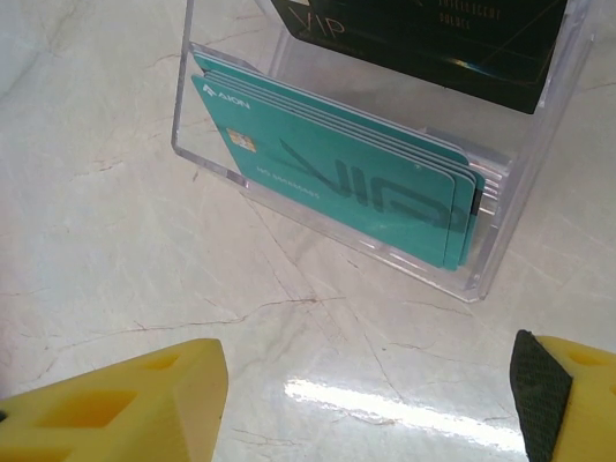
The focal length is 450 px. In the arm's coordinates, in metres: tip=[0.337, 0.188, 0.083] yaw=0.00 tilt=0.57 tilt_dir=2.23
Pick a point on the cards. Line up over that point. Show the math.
Cards: at (345, 184)
Going straight down, the gripper lands at: (444, 285)
Error right in the picture ≈ -0.023 m
Error up in the picture ≈ 0.037 m
Picture right, in the arm's axes = (cos(yaw), sin(yaw)) = (cos(0.00), sin(0.00)) = (1.000, 0.000)
Picture up, in the arm's axes = (-sin(yaw), cos(yaw)) = (0.000, 1.000)
Move = error right × picture right + error up × picture up = -0.023 × (1.000, 0.000) + 0.037 × (0.000, 1.000) = (-0.023, 0.037) m
Target = tip + move = (0.337, 0.188) + (-0.023, 0.037) = (0.314, 0.225) m
Distance to move = √((-0.023)² + 0.037²) = 0.044 m
Lined up before moving (within 0.02 m)? 0.044 ≥ 0.02, so no
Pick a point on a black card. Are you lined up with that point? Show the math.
Black card: at (426, 4)
Going straight down, the gripper lands at: (444, 285)
Error right in the picture ≈ 0.008 m (measured parallel to the ground, though from here the point appears left of the landing spot)
Error up in the picture ≈ 0.078 m
Picture right, in the arm's axes = (cos(yaw), sin(yaw)) = (cos(0.00), sin(0.00)) = (1.000, 0.000)
Picture up, in the arm's axes = (-sin(yaw), cos(yaw)) = (0.000, 1.000)
Move = error right × picture right + error up × picture up = 0.008 × (1.000, 0.000) + 0.078 × (0.000, 1.000) = (0.008, 0.078) m
Target = tip + move = (0.337, 0.188) + (0.008, 0.078) = (0.345, 0.266) m
Distance to move = √(0.008² + 0.078²) = 0.078 m
Lined up (within 0.02 m)? 0.078 ≥ 0.02, so no
